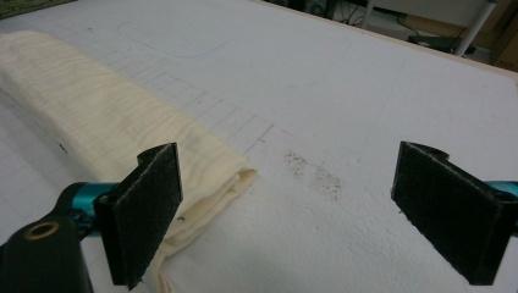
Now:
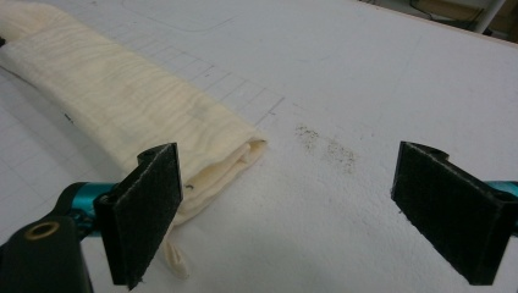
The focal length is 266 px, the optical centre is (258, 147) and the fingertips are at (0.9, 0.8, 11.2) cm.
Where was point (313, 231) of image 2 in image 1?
[301, 259]
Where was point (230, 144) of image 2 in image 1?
[220, 176]
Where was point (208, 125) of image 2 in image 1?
[200, 157]
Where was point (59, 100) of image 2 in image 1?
[59, 130]
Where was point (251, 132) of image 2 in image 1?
[240, 163]
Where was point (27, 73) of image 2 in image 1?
[31, 100]
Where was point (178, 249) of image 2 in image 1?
[170, 281]
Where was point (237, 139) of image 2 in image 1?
[227, 171]
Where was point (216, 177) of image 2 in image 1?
[207, 208]
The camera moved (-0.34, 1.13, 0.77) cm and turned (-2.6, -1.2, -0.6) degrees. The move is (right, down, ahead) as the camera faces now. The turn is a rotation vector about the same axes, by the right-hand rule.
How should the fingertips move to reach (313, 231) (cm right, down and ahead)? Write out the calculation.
Same point in image 1: (301, 259)
Lens distortion: small
Without the rotation = (301, 259) rotated by (2.6, 1.2, 0.6) degrees = (305, 246)
Parallax in y = 246 − 231 = 15 px
Pixels from centre = 246 − 147 = 99 px
Depth = (focal length × move down − pixels from centre × move ahead) ÷ parallax = (266 × 1.13 − 99 × 0.77) ÷ 15 = (300.58 − 76.23) ÷ 15 = 224.35 ÷ 15 = 15.0 cm
Right of the camera = (x − centre x) × depth ÷ focal length = (313 − 258) × 15.0 ÷ 266 = 3.1 cm
Down from the camera = (y − centre y) × depth ÷ focal length = (231 − 147) × 15.0 ÷ 266 = 4.7 cm
Offset = (right, down, depth) − fingertips = (3.1, 4.7, 15.0) − (0.9, 0.8, 11.2) = (2.2, 3.9, 3.8) cm
Between the fingers? no
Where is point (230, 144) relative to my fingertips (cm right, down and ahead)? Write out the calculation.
Same point in image 1: (220, 176)
Lens distortion: small
Without the rotation = (220, 176) rotated by (2.6, 1.2, 0.6) degrees = (226, 163)
Parallax in y = 163 − 144 = 19 px
Pixels from centre = 163 − 147 = 16 px
Depth = (focal length × move down − pixels from centre × move ahead) ÷ parallax = (266 × 1.13 − 16 × 0.77) ÷ 19 = (300.58 − 12.32) ÷ 19 = 288.26 ÷ 19 = 15.2 cm
Right of the camera = (x − centre x) × depth ÷ focal length = (230 − 258) × 15.2 ÷ 266 = -1.6 cm
Down from the camera = (y − centre y) × depth ÷ focal length = (144 − 147) × 15.2 ÷ 266 = -0.2 cm
Offset = (right, down, depth) − fingertips = (-1.6, -0.2, 15.2) − (0.9, 0.8, 11.2) = (-2.5, -1.0, 4.0) cm
Between the fingers? no
